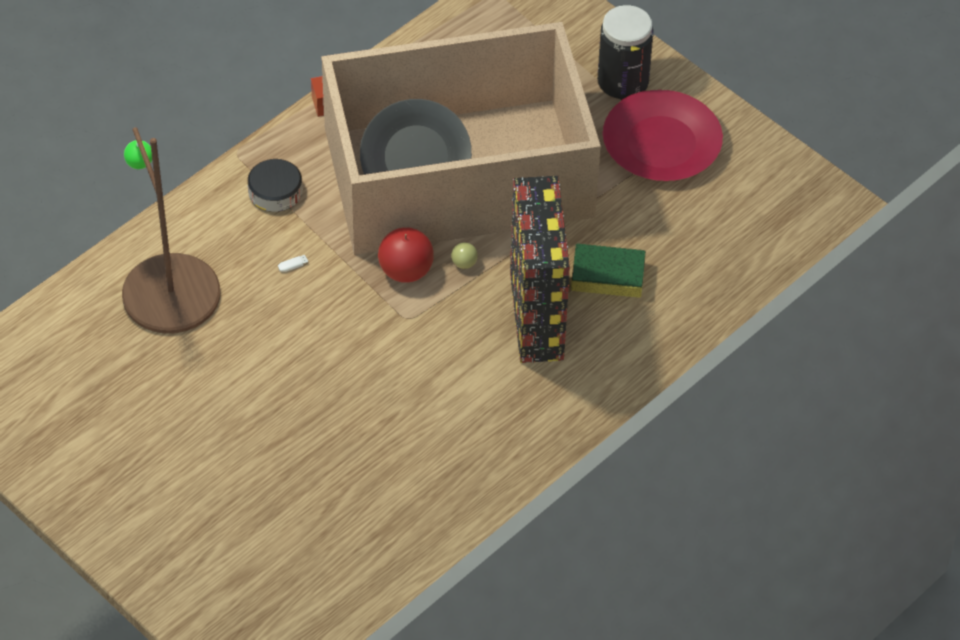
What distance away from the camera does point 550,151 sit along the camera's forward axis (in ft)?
14.023

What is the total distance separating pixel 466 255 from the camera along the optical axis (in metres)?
4.323

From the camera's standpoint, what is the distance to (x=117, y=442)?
415.1 centimetres

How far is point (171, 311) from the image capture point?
428.0 centimetres

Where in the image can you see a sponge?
(608, 270)

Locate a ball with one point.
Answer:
(136,155)

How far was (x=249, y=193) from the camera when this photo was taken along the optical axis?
441.5cm

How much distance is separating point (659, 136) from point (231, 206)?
0.687 meters

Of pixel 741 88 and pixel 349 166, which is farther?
pixel 741 88

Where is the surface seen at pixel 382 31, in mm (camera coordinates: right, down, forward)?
(-196, -581, 5728)

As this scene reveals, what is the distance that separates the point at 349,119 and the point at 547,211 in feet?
1.634

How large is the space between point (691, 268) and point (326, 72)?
0.635m

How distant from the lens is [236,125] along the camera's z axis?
18.280 feet

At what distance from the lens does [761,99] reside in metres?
5.632

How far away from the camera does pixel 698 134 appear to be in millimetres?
4515

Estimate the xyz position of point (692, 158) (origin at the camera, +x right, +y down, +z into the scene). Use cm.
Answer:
(33.5, -25.4, 448.5)

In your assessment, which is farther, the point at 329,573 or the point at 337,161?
the point at 337,161

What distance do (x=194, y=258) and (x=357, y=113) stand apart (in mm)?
365
